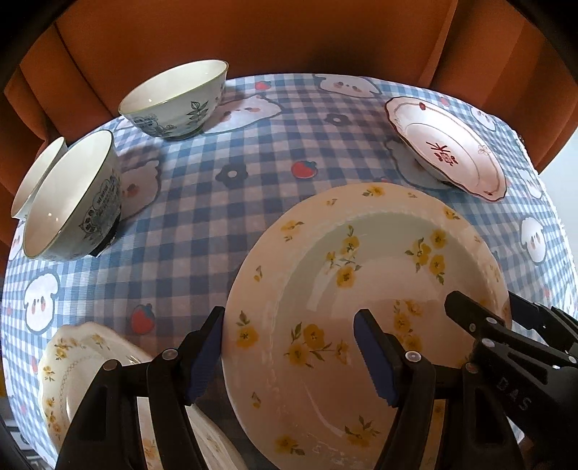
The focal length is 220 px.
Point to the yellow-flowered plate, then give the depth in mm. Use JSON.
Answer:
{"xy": [361, 289], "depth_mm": 138}

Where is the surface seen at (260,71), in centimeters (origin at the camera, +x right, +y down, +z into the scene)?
(-4.8, -28.3, 26.2)

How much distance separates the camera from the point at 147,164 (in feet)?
0.638

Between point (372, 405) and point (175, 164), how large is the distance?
0.263 m

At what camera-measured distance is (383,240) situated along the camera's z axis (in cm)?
13.9

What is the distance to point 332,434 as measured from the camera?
0.090 m

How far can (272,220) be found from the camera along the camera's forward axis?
16.7 centimetres

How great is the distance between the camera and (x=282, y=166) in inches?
7.47

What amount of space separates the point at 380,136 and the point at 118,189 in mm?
267

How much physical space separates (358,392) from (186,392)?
0.101 metres

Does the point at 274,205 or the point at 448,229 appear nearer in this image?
the point at 448,229

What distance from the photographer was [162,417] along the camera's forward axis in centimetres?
4.3

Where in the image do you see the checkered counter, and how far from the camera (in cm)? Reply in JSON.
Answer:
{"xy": [216, 202], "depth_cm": 17.3}

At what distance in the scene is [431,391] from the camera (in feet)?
0.173

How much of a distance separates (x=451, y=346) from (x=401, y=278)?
6.5 cm

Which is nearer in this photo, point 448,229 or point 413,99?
point 448,229

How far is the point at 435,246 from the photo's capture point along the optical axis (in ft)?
0.444

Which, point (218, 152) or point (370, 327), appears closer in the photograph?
point (370, 327)

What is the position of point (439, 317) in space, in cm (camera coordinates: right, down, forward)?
(10.7, 4.7, 12.9)
